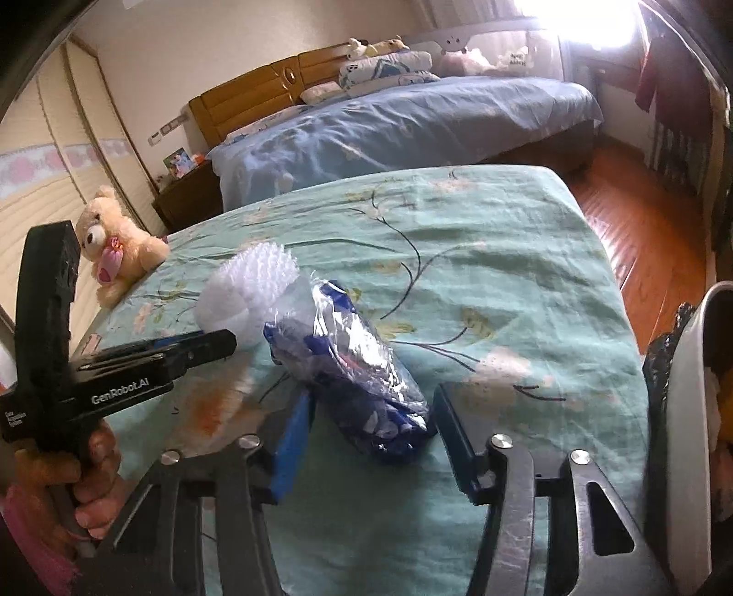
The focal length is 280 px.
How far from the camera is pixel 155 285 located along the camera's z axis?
34.5cm

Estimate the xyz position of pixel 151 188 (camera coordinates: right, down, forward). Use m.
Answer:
(-1.886, -1.081, 1.673)

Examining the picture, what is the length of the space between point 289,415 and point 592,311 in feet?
0.55

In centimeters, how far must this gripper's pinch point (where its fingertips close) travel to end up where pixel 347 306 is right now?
4.3

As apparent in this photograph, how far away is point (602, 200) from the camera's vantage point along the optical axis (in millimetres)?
949

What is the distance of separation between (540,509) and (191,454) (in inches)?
7.79

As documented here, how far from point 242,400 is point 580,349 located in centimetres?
20.0

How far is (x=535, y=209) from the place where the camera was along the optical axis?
0.20 metres

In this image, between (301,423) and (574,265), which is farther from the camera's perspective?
(574,265)

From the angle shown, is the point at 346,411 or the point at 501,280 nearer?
the point at 346,411

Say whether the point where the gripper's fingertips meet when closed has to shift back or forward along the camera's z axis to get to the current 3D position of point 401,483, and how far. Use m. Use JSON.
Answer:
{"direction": "back", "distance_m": 0.021}

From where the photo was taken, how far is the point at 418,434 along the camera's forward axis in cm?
10.5

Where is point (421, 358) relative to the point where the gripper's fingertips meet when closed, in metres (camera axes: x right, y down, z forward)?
(0.025, -0.013, 0.017)

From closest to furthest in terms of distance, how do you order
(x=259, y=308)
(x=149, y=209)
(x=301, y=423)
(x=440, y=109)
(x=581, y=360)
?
(x=301, y=423) < (x=581, y=360) < (x=259, y=308) < (x=440, y=109) < (x=149, y=209)

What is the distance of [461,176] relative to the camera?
0.28m

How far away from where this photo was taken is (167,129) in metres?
1.51

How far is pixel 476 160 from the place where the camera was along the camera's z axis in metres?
0.66

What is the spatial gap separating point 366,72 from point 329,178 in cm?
139.7

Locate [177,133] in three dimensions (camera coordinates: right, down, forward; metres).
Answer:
(-1.641, -1.530, 1.575)

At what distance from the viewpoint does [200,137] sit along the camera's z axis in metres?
1.71

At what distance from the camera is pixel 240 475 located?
2.37 inches

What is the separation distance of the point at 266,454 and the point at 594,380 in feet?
0.48

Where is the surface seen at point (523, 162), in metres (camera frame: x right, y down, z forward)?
(0.540, -0.541, 0.795)

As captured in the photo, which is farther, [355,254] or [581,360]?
[355,254]

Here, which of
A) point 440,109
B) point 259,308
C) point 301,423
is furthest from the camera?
point 440,109

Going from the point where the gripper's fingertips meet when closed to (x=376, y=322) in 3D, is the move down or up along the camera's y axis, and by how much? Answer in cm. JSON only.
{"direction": "up", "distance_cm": 3.2}

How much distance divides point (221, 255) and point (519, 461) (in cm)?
36.2
